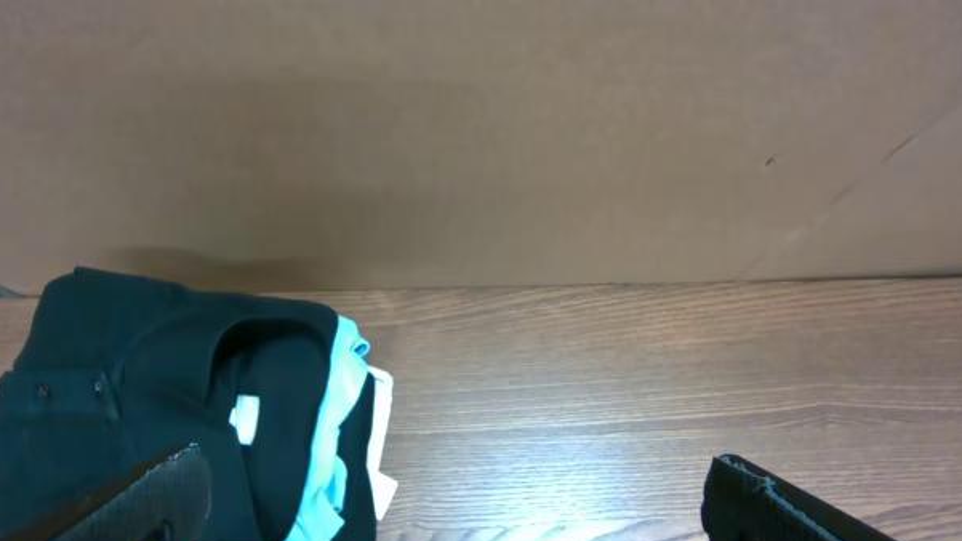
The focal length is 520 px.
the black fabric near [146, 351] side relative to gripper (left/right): left
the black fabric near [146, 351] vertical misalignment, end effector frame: 110mm down
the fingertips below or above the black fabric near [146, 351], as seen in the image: below
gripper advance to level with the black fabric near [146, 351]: 209mm
